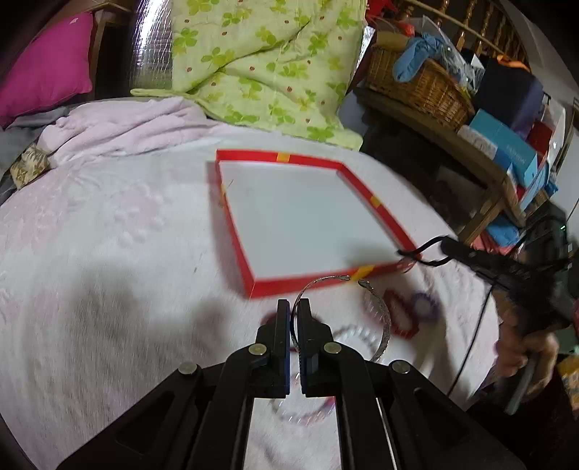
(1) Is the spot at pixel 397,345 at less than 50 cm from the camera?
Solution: yes
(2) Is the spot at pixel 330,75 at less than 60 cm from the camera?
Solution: no
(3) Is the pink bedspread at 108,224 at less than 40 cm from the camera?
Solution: yes
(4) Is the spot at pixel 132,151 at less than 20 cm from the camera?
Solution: no
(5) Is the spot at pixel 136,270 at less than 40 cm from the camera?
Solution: yes
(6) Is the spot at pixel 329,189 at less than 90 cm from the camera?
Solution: yes
